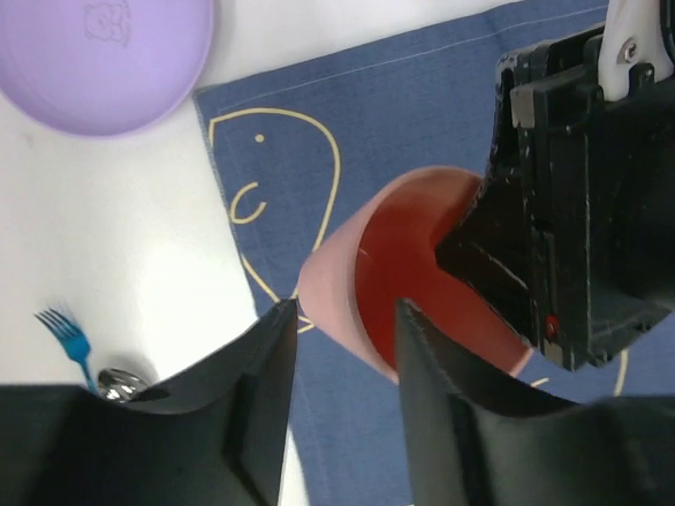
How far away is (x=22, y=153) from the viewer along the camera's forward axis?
400mm

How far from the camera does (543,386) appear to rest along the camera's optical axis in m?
0.408

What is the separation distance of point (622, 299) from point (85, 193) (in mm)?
417

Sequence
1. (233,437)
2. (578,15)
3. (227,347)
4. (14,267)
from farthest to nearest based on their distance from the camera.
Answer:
(14,267)
(578,15)
(227,347)
(233,437)

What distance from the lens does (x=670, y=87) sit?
112 millimetres

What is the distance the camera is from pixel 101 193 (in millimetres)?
402

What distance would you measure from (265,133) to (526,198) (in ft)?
0.971

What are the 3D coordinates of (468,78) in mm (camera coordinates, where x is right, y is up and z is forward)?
(111, 148, 379)

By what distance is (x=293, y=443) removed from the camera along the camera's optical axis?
42.2 centimetres

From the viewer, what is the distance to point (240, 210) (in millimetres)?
398

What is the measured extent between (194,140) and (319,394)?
0.255m

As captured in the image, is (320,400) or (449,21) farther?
(320,400)

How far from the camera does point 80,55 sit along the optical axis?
0.388 meters

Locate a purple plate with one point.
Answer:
[96, 44]

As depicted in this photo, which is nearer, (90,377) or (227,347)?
(227,347)

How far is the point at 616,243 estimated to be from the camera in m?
0.119

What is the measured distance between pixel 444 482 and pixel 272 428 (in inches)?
1.59

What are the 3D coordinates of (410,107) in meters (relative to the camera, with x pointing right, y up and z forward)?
(0.062, 0.124, 0.383)
